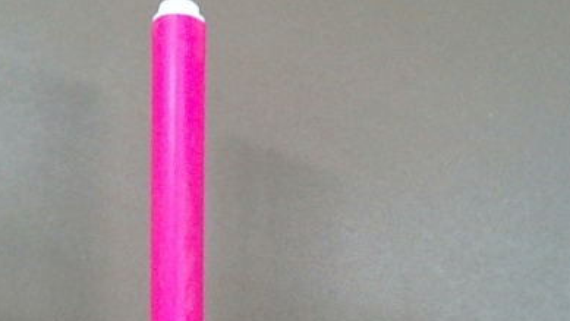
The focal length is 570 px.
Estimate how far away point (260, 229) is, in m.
0.255
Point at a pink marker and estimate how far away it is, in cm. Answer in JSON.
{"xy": [178, 179], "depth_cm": 14.7}
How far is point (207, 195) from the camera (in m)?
0.255
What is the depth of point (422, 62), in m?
0.263
